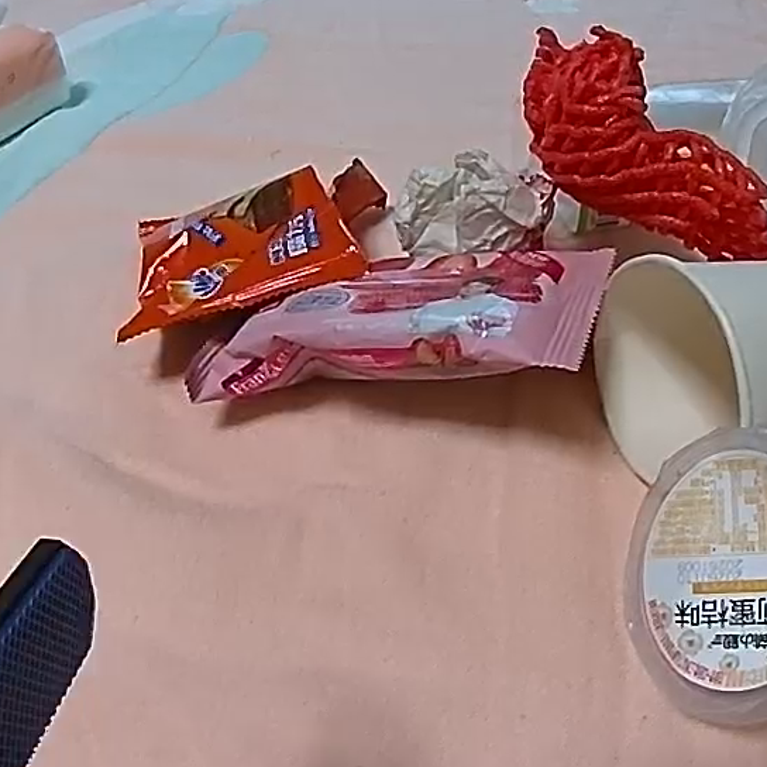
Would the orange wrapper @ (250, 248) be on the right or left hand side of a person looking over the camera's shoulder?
left
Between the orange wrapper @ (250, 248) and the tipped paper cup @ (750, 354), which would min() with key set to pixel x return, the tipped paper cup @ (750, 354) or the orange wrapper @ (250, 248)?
the orange wrapper
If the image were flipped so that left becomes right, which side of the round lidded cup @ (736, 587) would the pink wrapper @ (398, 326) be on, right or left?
right
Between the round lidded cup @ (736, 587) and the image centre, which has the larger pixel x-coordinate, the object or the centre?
the object
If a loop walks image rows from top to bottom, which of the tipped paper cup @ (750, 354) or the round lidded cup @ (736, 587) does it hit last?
the round lidded cup
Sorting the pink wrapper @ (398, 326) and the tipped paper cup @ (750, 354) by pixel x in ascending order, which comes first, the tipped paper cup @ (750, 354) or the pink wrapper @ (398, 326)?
the pink wrapper
